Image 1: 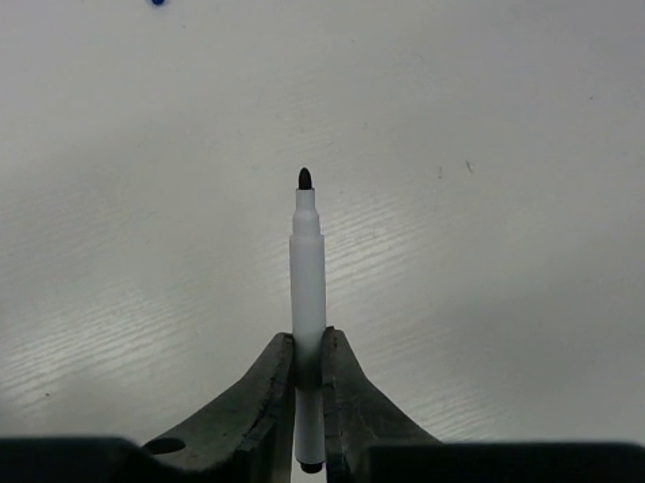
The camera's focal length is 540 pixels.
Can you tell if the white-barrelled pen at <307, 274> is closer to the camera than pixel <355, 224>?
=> Yep.
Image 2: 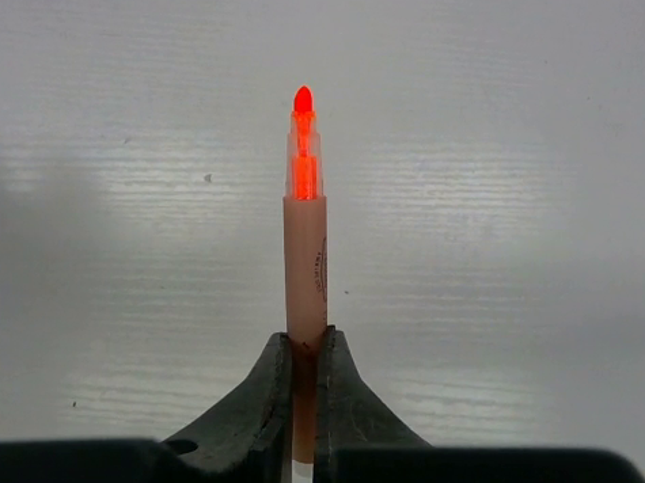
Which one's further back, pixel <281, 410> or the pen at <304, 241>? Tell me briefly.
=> The pen at <304, 241> is the farther one.
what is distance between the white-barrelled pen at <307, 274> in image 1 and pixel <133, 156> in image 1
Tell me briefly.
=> About 18.0 cm apart.
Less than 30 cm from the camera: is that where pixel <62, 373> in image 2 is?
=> Yep.
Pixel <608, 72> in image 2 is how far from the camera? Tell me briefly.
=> Estimated at 23.3 cm.
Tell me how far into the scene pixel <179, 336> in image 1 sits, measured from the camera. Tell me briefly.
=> The depth is 26.5 cm.
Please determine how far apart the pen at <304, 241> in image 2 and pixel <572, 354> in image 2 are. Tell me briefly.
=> Just about 16.0 cm.
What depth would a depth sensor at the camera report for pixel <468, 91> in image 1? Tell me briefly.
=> It's 30.3 cm away.
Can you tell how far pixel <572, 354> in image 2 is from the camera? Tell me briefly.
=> I'd estimate 23.2 cm.
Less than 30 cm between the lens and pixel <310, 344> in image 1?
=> Yep.
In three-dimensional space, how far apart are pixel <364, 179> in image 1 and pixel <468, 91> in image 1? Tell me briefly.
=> Roughly 7.9 cm in a straight line.
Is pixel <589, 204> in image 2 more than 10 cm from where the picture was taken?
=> Yep.
